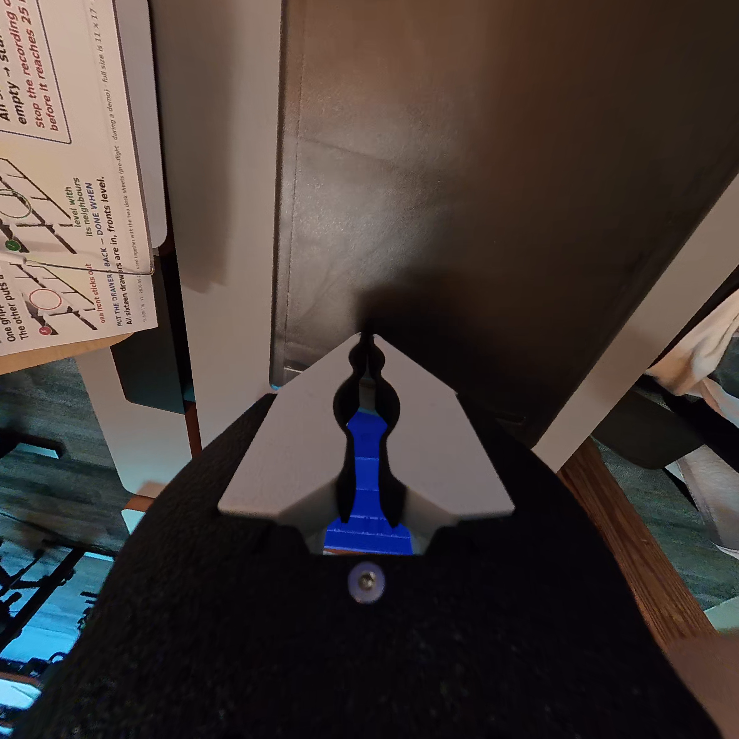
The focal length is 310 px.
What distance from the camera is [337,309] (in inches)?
5.74

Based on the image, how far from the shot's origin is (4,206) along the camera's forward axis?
19.2 centimetres

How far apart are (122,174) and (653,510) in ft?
7.502

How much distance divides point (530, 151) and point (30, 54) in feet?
0.876

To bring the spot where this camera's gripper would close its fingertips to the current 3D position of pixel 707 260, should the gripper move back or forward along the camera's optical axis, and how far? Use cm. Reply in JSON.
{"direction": "forward", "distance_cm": 15.4}

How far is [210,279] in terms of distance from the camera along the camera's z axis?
0.373 metres

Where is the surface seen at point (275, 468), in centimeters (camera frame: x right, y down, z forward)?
(-2.2, 2.3, 7.3)

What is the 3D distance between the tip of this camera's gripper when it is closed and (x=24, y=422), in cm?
245.8

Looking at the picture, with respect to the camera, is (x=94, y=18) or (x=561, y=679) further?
(x=94, y=18)

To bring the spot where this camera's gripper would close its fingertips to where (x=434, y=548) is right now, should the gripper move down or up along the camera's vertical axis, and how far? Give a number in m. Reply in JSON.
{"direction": "down", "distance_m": 0.048}

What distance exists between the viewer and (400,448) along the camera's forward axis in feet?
0.259

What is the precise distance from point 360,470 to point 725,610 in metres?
3.149

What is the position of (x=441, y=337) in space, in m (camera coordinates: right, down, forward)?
(0.034, -0.015, 0.147)

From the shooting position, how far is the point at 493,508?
6.5 cm

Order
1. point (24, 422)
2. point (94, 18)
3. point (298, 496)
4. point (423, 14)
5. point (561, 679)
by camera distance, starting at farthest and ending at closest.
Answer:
1. point (24, 422)
2. point (94, 18)
3. point (423, 14)
4. point (298, 496)
5. point (561, 679)

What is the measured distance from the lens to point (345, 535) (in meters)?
0.493

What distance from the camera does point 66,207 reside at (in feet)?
0.690

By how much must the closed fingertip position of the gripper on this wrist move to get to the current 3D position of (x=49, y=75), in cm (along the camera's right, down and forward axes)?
(-18.3, -15.3, 2.4)

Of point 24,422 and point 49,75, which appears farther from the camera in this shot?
point 24,422

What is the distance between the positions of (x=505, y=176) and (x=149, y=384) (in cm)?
53.7

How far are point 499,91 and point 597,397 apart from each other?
0.421 m

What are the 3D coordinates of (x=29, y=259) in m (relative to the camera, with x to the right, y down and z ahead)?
(-0.231, -0.075, 0.211)

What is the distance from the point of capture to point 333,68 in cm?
10.0

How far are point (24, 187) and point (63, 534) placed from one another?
3.359 metres

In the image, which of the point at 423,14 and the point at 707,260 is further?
the point at 707,260

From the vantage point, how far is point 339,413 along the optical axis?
0.095 metres

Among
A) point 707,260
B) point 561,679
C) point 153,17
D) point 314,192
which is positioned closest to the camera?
point 561,679
